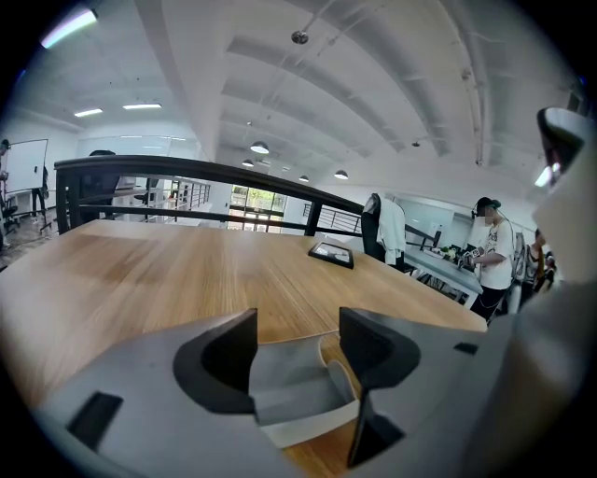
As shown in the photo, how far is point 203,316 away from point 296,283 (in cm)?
18.2

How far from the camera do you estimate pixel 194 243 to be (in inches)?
13.84

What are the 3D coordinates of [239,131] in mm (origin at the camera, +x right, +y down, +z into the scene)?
(-2084, -3883, 4057)

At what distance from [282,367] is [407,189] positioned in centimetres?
510.3

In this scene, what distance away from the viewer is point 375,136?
3270mm

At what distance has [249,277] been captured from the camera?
0.880 feet

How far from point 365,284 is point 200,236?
52.4cm

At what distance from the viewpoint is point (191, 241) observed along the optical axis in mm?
359

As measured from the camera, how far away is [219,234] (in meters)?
0.471

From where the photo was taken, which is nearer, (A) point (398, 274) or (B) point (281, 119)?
(A) point (398, 274)

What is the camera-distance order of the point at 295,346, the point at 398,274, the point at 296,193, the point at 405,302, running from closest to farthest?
the point at 295,346 → the point at 405,302 → the point at 398,274 → the point at 296,193

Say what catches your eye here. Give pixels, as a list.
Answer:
- glasses case [297,389]

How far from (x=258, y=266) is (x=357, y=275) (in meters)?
0.280

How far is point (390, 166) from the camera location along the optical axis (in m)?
3.869

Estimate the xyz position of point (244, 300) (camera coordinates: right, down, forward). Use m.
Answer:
(-0.083, 0.095, 0.204)

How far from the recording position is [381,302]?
0.272 m

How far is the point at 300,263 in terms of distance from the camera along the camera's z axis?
1.286 feet

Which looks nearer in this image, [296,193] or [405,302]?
[405,302]
